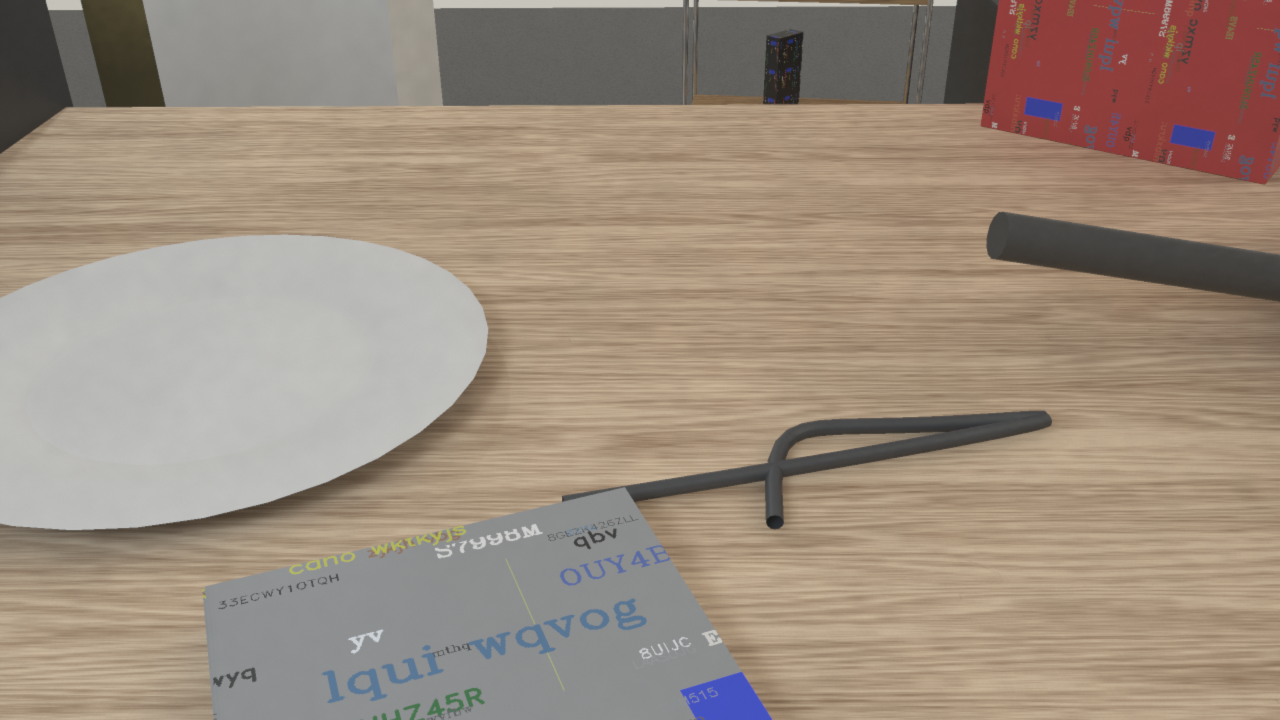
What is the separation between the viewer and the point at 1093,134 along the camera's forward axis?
2.617ft

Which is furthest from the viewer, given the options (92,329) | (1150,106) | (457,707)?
(1150,106)

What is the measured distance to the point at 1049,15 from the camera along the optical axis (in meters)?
0.78

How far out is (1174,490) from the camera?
458 millimetres

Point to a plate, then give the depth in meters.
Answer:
(221, 375), 0.532 meters

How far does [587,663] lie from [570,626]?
1.7 centimetres

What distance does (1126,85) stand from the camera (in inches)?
30.35

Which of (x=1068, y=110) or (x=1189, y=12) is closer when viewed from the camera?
(x=1189, y=12)

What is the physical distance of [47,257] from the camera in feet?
2.15

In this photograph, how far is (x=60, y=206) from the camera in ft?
2.37

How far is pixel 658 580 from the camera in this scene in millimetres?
386

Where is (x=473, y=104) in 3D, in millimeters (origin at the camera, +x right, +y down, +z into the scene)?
(-550, -844, 3769)

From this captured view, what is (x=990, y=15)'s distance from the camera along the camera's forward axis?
2493 millimetres

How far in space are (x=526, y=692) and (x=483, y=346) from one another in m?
0.22

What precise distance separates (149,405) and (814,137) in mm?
504

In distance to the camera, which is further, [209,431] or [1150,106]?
[1150,106]

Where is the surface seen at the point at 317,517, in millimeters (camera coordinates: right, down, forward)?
(-126, 61, 445)

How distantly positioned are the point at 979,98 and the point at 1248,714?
2.40 metres
